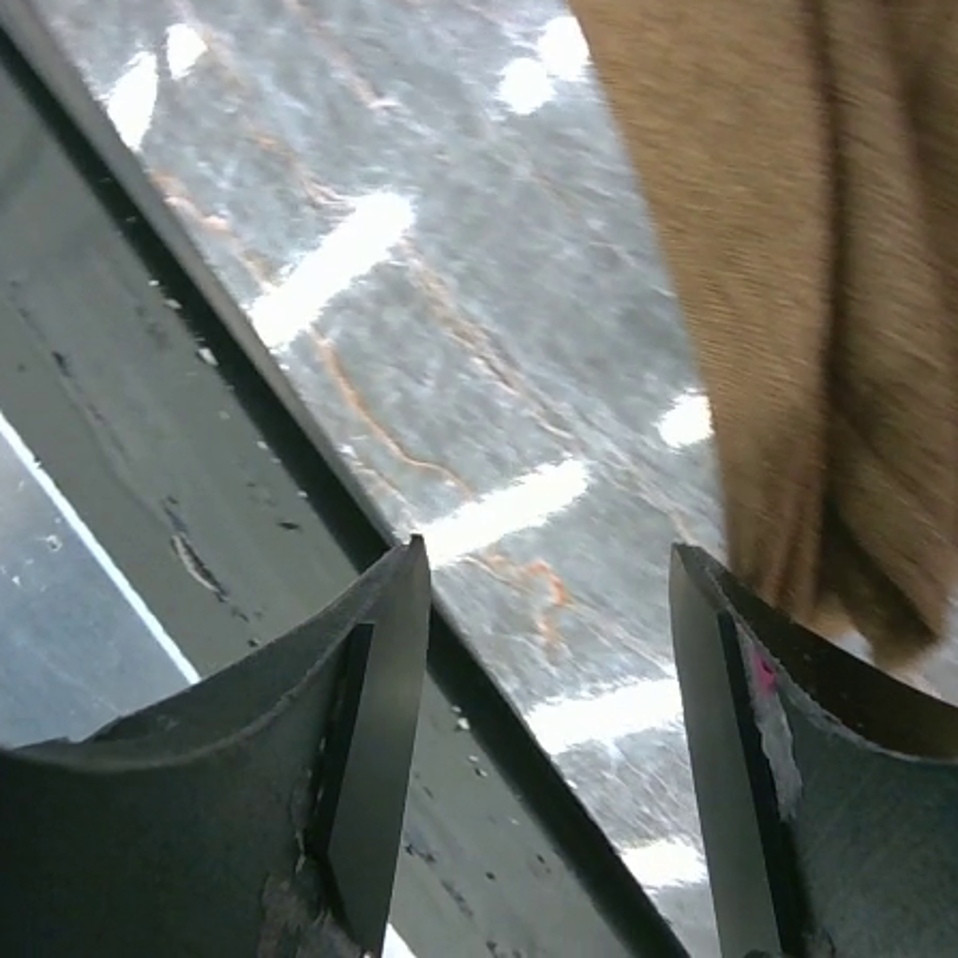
### Looking at this frame, how far are the fingertips from the cloth seen at <941, 163>?
3.7 inches.

